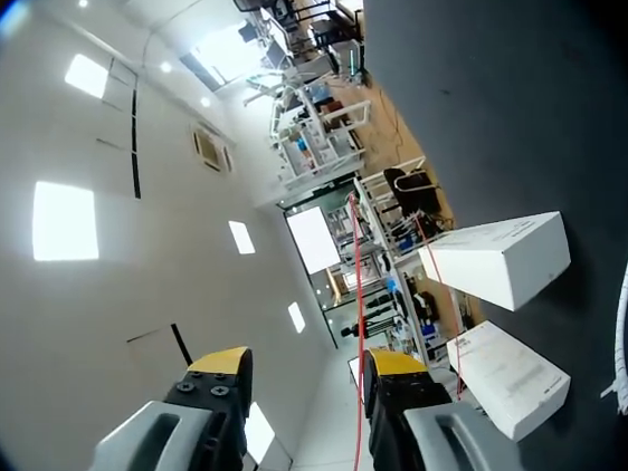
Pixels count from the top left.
From the camera, how far is the point at column 285, row 405? [m] Return JSON. -> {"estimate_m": 2.75}
what depth is the point at column 213, row 68 at
[m] Return JSON. -> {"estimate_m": 4.14}
Depth order question: does the point at column 464, row 105 come after the point at column 213, row 186 going away from the camera? Return JSON. -> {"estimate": false}
the point at column 396, row 326 further than 3 m from cam
Return JSON. -> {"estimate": false}
What's the z-distance of the point at column 361, row 83 from the camera? [m] Return JSON. -> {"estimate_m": 2.46}
how far away is the point at column 433, row 114 from the camera in this shot
[m] Return JSON. -> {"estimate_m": 0.34}
